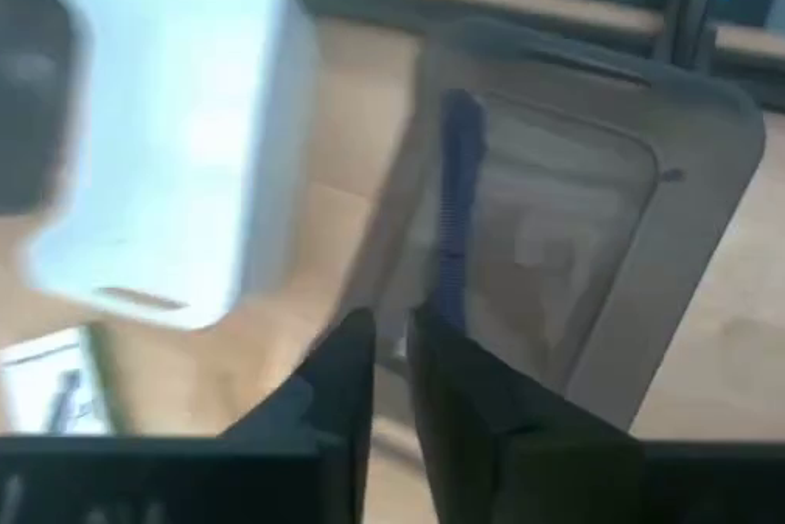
gripper to the grey bin near [625, 140]: go left or go right? Answer: Right.
Would moving the gripper 40 cm in its pointing direction leave it still before the grey bin near [625, 140]? Yes or no? Answer: No.
In the end effector's frame, what's the up/down move from the current aim to the grey bin near [625, 140]? Answer: 1.3 cm up.
